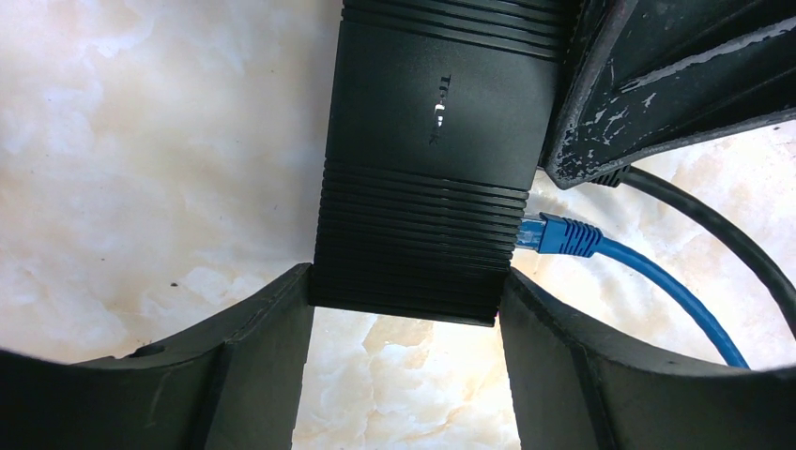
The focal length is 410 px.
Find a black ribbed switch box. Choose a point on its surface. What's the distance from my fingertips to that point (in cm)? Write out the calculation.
Where the fingertips would meet: at (404, 277), depth: about 14.9 cm
Black ribbed switch box: at (446, 70), depth: about 11.8 cm
Ahead = object depth - fingertip depth = 11.8 - 14.9 = -3.1 cm
Right of the fingertips: about 1.2 cm
Down from the fingertips: about -6.4 cm
Distance = sqrt(ahead^2 + right^2 + down^2) = sqrt((-3.1)^2 + 1.2^2 + (-6.4)^2) = 7.2 cm
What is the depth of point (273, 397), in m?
0.102
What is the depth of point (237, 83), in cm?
13.5
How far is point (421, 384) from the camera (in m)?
0.187
